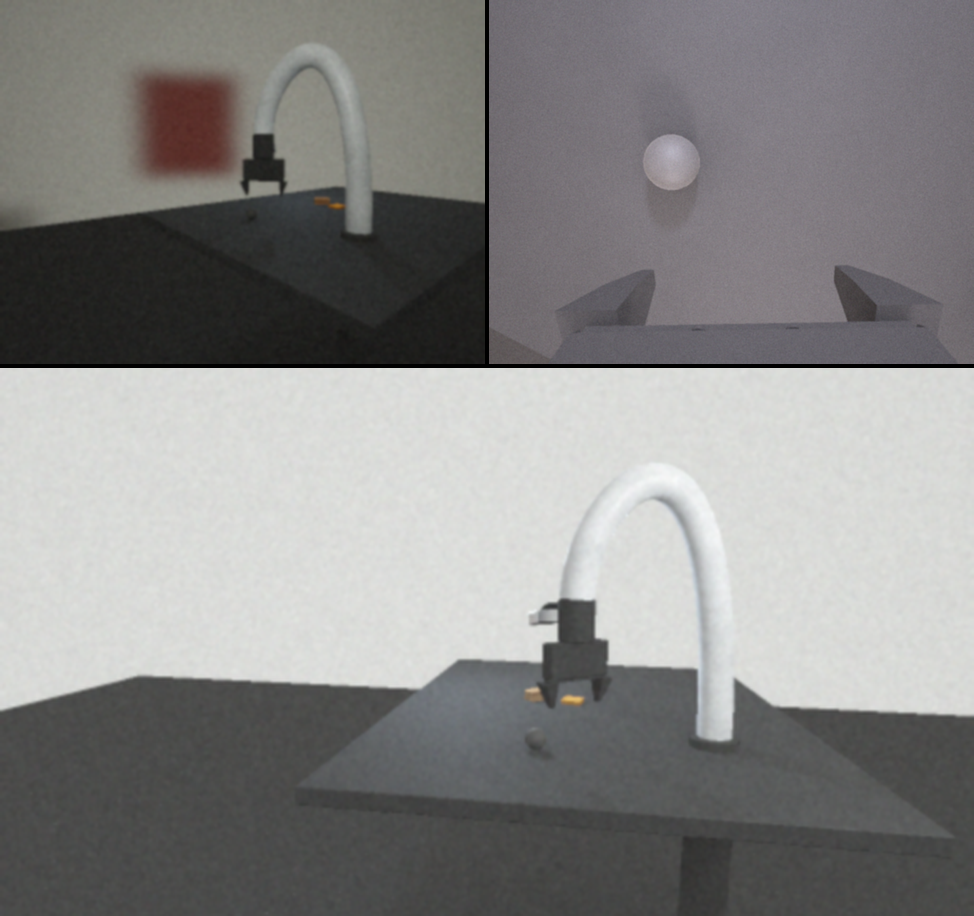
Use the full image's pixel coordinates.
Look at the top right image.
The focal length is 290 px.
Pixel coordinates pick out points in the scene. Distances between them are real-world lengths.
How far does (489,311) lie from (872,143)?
1.227 feet

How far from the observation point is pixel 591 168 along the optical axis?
0.229 metres

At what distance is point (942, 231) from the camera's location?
24.3 centimetres

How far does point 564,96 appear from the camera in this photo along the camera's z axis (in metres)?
0.213

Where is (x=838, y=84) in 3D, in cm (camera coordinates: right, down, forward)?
(7.9, -7.1, 20.9)

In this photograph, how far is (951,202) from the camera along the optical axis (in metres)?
0.235

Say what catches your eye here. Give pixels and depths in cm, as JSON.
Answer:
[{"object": "ball", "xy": [670, 161], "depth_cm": 18.7}]

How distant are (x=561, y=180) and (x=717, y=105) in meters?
0.141

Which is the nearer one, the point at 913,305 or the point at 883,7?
the point at 913,305

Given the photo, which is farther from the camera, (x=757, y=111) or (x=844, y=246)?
(x=844, y=246)

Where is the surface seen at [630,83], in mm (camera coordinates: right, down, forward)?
(-74, -72, 210)

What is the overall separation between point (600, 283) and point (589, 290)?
0.047 ft

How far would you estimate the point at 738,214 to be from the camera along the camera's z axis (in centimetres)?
24.0

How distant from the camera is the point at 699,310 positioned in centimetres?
26.8

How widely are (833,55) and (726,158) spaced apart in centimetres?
10.7

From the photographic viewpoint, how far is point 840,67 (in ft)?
0.676

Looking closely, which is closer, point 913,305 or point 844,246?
point 913,305

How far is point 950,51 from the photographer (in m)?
0.203
